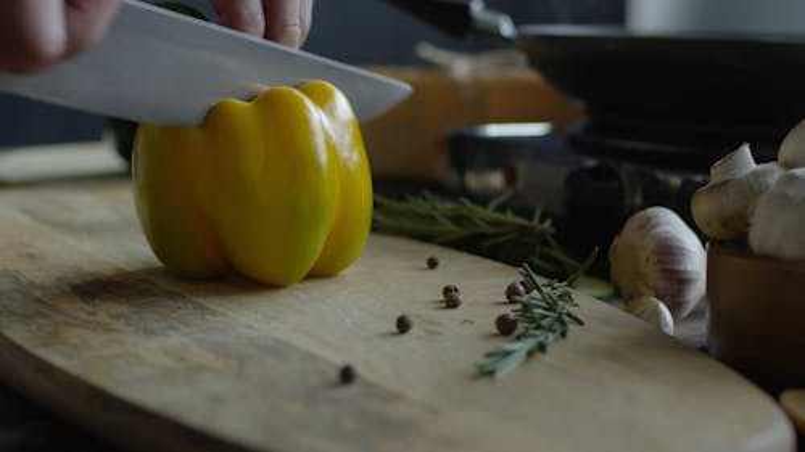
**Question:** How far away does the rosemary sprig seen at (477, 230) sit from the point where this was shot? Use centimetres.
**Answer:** 85.2 centimetres

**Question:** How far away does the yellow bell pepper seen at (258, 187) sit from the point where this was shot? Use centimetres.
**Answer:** 75.6 centimetres

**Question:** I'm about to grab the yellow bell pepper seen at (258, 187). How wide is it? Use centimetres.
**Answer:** 7.6 centimetres

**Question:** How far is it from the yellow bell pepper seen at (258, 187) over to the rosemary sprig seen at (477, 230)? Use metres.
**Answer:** 0.135 metres

